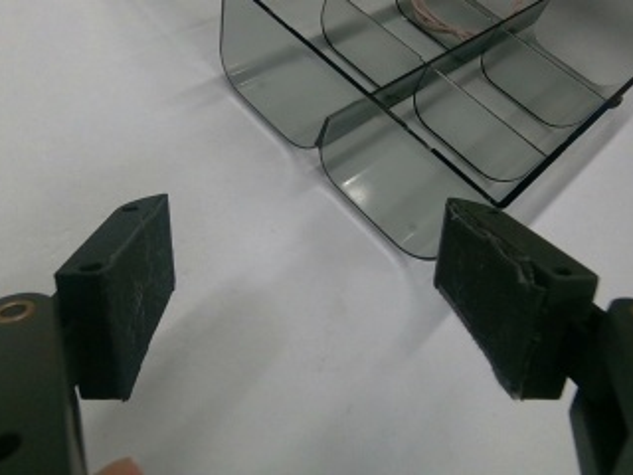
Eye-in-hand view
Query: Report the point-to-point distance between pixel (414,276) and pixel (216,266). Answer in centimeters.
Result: 7.1 centimetres.
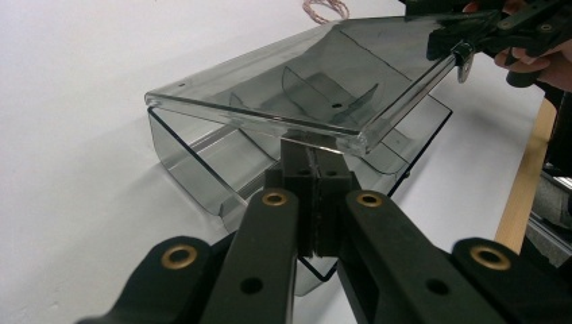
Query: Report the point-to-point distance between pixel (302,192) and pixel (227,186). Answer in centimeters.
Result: 6.1 centimetres.
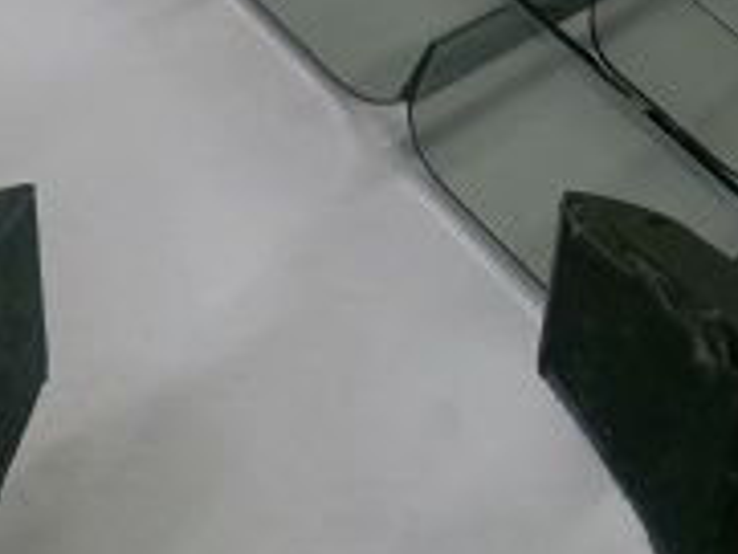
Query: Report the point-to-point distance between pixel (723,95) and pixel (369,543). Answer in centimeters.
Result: 14.1 centimetres.
